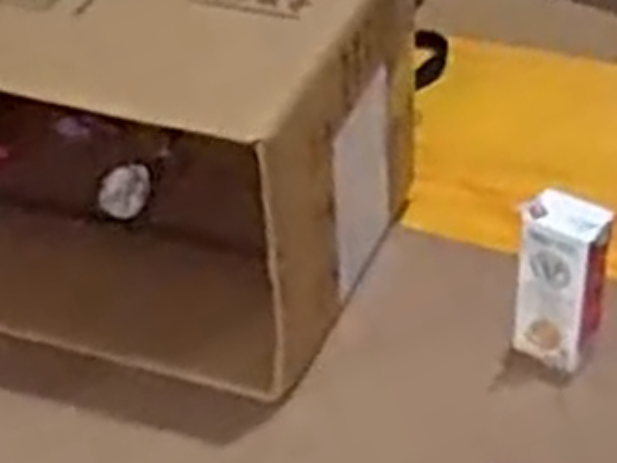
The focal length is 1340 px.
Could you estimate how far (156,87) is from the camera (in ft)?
2.844

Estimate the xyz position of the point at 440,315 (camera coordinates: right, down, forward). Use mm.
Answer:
(97, 62, 988)

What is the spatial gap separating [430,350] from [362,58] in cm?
22.2

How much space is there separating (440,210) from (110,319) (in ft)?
0.939

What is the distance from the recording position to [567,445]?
94.4cm

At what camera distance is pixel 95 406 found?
3.374 feet

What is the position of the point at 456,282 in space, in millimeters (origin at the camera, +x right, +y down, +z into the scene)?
(110, 38, 990)

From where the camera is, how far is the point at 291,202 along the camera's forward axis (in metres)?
0.867

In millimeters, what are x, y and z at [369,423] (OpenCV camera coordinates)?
(45, 141, 980)

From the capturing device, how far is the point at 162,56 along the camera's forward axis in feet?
2.906

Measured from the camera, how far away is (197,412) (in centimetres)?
98.8

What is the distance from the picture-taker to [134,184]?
110.0 cm

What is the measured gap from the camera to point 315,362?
3.228 ft

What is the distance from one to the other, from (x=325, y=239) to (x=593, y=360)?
0.715 feet

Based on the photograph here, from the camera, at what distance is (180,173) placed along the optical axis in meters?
1.112

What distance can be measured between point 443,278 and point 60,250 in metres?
0.322

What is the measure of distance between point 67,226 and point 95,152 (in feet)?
0.229

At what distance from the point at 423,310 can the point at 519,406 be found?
0.332ft
